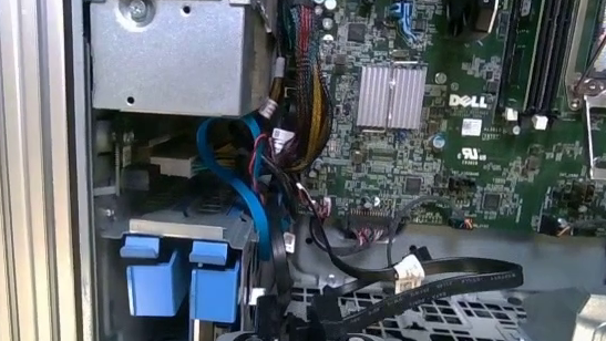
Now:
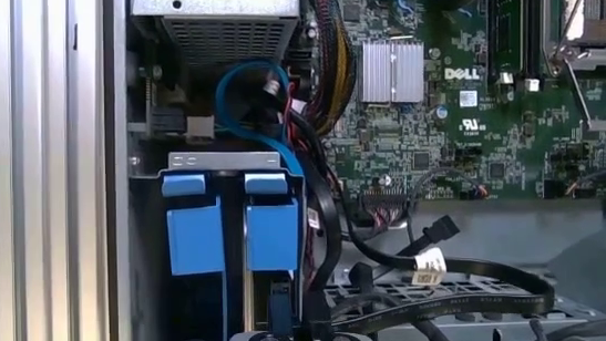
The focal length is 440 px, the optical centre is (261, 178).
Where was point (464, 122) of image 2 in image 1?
[464, 151]
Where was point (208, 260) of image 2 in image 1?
[161, 307]
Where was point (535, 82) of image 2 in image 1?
[543, 120]
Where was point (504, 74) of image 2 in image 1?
[509, 110]
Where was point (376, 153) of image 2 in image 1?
[367, 174]
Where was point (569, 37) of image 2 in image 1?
[598, 68]
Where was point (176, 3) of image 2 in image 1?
[130, 99]
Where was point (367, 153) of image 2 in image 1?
[358, 174]
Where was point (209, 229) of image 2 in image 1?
[162, 283]
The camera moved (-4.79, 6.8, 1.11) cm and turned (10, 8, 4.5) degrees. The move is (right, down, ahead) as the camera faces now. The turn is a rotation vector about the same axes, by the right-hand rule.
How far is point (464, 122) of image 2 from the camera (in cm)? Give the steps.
Same point in image 1: (464, 151)
Lens distortion: small
Corrected for the turn = (464, 151) rotated by (-10, -8, -4.5) degrees = (394, 215)
Shift in y = 215 − 122 = 93 px
Pixels from centre = 215 − 178 = 37 px
Depth = (focal length × move down − pixels from centre × move ahead) ÷ shift = (440 × 6.8 − 37 × 1.11) ÷ 93 = (2992 − 41.07) ÷ 93 = 2950.93 ÷ 93 = 31.7 cm
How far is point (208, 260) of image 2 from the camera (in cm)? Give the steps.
Same point in image 1: (161, 307)
Lens distortion: small
Corrected for the turn = (161, 307) rotated by (-10, -8, -4.5) degrees = (99, 415)
Shift in y = 415 − 260 = 155 px
Pixels from centre = 415 − 178 = 237 px
Depth = (focal length × move down − pixels from centre × move ahead) ÷ shift = (440 × 6.8 − 237 × 1.11) ÷ 155 = (2992 − 263.07) ÷ 155 = 2728.93 ÷ 155 = 17.6 cm
